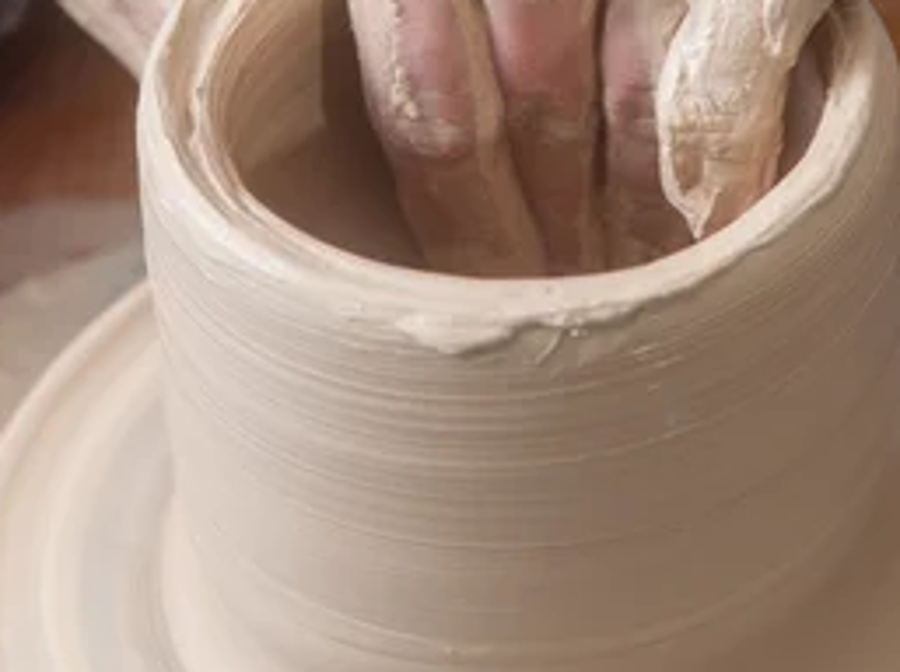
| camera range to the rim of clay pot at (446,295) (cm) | 62.8 |
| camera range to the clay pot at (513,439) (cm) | 63.4 |
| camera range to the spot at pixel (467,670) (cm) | 66.6 |
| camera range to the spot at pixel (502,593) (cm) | 65.4 |
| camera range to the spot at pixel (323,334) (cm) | 63.3 |
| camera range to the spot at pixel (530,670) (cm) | 66.5 |
